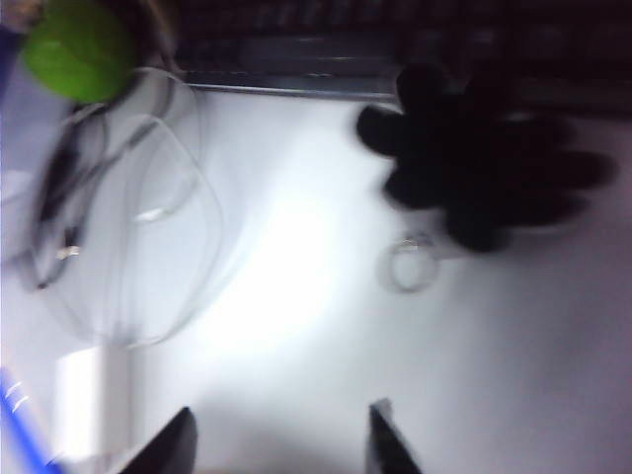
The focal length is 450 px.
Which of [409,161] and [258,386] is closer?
[409,161]

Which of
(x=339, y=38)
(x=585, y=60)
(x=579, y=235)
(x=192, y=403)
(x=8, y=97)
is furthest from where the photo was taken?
(x=8, y=97)

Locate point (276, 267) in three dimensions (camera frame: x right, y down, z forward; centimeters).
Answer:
(-2.7, 1.9, 27.1)

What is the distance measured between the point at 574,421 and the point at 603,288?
53mm

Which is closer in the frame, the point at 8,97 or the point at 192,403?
the point at 192,403

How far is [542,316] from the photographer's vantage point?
188 millimetres

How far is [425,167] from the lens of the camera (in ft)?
0.56

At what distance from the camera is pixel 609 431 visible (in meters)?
0.17

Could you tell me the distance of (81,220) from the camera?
1.311ft

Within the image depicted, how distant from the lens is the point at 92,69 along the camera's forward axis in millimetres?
347

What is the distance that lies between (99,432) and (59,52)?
271mm

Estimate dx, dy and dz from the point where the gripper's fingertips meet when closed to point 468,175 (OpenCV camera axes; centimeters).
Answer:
(6.5, -6.0, 7.5)

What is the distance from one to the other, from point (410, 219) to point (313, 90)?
93mm

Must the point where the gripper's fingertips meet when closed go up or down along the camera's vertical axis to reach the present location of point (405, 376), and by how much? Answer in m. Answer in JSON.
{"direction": "down", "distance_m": 0.030}

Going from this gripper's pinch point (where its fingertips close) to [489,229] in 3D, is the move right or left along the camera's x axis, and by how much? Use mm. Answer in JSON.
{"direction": "right", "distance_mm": 67}

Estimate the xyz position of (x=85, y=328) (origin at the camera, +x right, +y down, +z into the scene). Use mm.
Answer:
(-192, 75, 366)

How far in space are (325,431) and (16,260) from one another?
0.38 meters

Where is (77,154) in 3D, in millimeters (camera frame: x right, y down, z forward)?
(-224, -74, 414)

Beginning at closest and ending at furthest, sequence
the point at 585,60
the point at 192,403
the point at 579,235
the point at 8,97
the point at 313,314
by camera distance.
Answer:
the point at 585,60 < the point at 579,235 < the point at 313,314 < the point at 192,403 < the point at 8,97

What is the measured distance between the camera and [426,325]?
0.21 metres

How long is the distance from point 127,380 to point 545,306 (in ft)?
0.92

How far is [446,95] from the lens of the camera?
0.18 metres

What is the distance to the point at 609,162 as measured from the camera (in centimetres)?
18.5

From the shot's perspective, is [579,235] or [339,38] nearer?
[579,235]

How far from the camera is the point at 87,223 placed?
1.294 feet

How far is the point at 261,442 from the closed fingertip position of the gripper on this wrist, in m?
0.18

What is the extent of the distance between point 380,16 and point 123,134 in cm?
26.7
